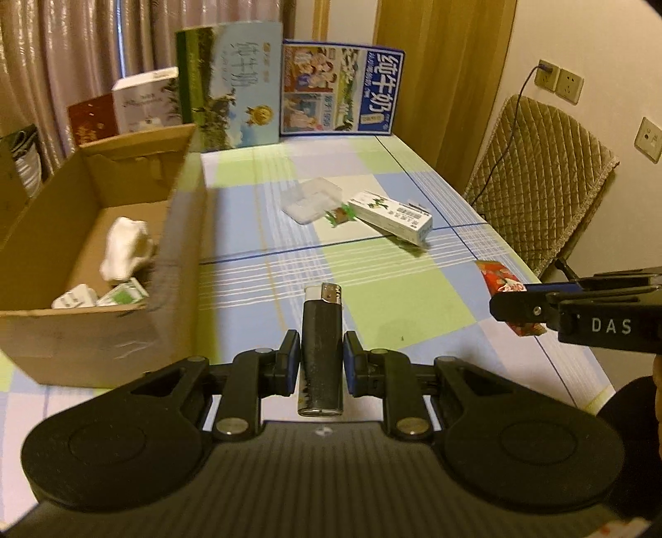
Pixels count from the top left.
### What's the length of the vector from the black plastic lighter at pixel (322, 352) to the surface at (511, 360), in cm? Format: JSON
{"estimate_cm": 29.2}

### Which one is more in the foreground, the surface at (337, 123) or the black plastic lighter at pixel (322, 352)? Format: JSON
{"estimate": "black plastic lighter at pixel (322, 352)"}

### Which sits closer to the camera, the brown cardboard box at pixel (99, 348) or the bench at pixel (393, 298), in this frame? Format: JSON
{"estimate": "brown cardboard box"}

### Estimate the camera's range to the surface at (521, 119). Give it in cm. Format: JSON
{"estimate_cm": 72.3}

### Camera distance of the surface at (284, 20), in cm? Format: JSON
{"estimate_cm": 113.2}

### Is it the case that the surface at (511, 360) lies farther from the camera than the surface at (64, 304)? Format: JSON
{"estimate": true}

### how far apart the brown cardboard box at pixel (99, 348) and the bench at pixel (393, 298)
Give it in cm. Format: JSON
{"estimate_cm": 31.7}

